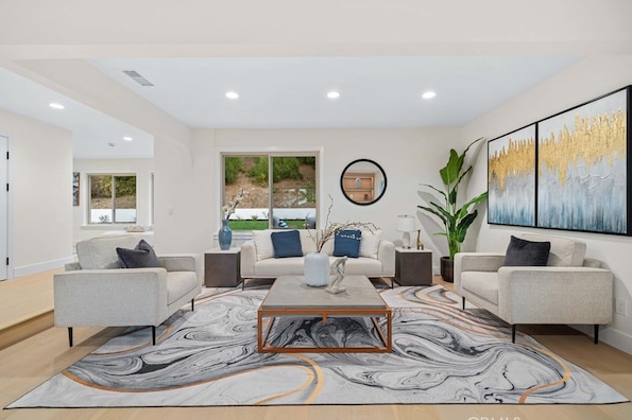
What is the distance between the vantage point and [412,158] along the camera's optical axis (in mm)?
5479

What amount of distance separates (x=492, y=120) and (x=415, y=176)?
1.43m

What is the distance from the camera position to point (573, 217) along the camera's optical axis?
9.81 ft

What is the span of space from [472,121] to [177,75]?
4.15 meters

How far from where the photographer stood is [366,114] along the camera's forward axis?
4625mm

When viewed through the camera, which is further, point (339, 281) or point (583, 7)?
point (339, 281)

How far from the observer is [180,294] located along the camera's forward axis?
118 inches

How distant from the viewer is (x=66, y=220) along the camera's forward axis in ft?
18.8

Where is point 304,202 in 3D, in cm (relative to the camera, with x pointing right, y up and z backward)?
(-21, 14, -578)

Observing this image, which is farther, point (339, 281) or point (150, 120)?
point (150, 120)

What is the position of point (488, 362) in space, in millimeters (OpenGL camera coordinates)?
(1238, -1096, -2363)

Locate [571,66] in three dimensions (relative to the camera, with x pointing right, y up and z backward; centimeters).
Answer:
(240, 135, -305)

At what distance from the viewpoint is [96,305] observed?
2.56 meters

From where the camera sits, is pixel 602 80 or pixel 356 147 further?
pixel 356 147

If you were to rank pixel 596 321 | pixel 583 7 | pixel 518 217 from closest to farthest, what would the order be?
pixel 583 7, pixel 596 321, pixel 518 217

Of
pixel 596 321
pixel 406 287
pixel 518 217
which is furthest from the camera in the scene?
pixel 406 287

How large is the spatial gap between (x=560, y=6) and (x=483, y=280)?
219 cm

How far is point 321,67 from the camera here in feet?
10.0

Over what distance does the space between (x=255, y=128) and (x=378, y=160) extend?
2.14m

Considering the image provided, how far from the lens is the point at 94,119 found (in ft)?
16.8

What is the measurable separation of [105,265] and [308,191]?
3450 mm

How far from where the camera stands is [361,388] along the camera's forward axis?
201cm

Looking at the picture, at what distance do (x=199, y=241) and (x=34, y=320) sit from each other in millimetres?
2643
